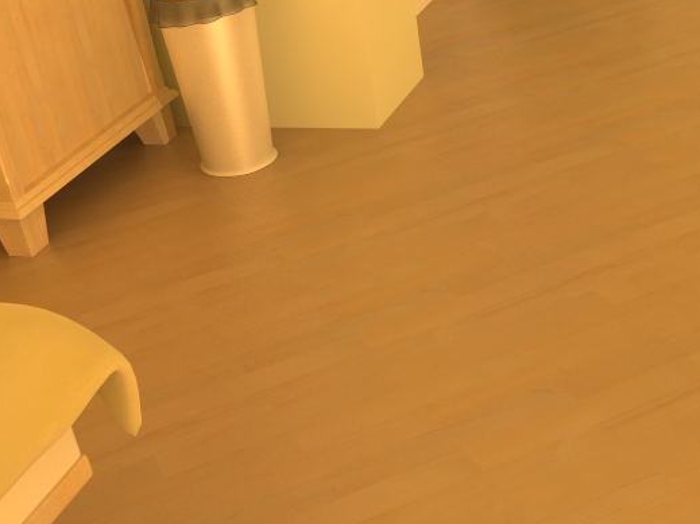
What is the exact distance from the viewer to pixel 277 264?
7.64 ft

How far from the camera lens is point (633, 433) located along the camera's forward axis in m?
1.70

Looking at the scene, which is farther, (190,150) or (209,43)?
(190,150)

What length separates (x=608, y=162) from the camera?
250cm

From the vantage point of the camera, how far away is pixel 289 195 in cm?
260

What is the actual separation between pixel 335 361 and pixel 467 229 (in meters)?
0.49

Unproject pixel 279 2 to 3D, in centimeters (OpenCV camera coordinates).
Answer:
(-16, -60, 280)

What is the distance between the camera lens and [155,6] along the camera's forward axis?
2.59 metres

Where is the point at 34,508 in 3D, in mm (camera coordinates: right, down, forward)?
(-374, 293, 1426)

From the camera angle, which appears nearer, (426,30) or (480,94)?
(480,94)

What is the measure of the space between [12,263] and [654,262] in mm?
1304

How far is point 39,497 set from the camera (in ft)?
4.70

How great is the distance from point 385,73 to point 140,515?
1477mm

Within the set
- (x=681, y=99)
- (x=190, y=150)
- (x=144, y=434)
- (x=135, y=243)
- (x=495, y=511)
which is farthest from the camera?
(x=190, y=150)

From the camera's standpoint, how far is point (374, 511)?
1.64 meters

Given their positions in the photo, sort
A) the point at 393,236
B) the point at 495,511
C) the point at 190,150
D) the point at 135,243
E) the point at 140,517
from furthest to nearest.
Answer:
1. the point at 190,150
2. the point at 135,243
3. the point at 393,236
4. the point at 140,517
5. the point at 495,511

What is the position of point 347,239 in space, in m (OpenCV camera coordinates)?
(0.00, -0.05, 2.38)

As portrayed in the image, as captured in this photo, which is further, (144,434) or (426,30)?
(426,30)

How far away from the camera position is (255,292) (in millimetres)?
2242

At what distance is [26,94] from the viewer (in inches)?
99.2

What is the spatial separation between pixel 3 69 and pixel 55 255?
1.27 feet

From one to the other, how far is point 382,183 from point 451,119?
1.17 feet

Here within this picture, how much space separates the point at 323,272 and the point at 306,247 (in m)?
0.12
